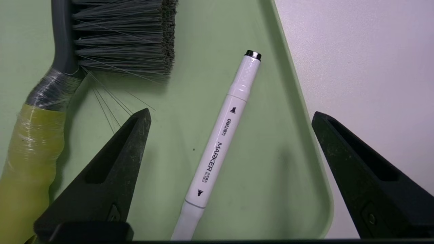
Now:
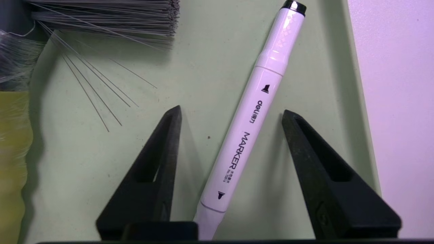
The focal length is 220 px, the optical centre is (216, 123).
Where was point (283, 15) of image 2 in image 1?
[245, 59]
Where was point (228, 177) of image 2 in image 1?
[206, 178]
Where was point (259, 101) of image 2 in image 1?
[229, 119]
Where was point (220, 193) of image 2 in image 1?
[199, 191]
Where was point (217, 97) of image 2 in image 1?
[200, 118]
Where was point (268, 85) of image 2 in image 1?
[234, 107]
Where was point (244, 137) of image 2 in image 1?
[218, 146]
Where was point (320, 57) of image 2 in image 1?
[277, 89]
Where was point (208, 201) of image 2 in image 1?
[190, 198]
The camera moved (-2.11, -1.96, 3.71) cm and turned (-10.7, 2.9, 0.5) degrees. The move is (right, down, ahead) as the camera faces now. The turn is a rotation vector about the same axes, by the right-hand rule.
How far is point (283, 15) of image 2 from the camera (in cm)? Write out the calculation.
Match in image 1: (245, 59)
Lens distortion: small
With the camera's turn undone = (245, 59) rotated by (10.7, -2.9, -0.5) degrees = (235, 12)
Parallax in x = 235 − 283 = -48 px
Pixels from centre = 235 − 216 = 19 px
Depth = (focal length × move right − pixels from centre × move ahead) ÷ parallax = (220 × (-2.11) − 19 × 3.71) ÷ (-48) = (-464.2 − 70.49) ÷ (-48) = -534.69 ÷ (-48) = 11.1 cm
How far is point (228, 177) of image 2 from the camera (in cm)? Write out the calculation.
Match in image 1: (206, 178)
Lens distortion: small
With the camera's turn undone = (206, 178) rotated by (10.7, -2.9, -0.5) degrees = (196, 136)
Parallax in y = 136 − 177 = -41 px
Pixels from centre = 136 − 123 = 13 px
Depth = (focal length × move down − pixels from centre × move ahead) ÷ parallax = (220 × (-1.96) − 13 × 3.71) ÷ (-41) = (-431.2 − 48.23) ÷ (-41) = -479.43 ÷ (-41) = 11.7 cm
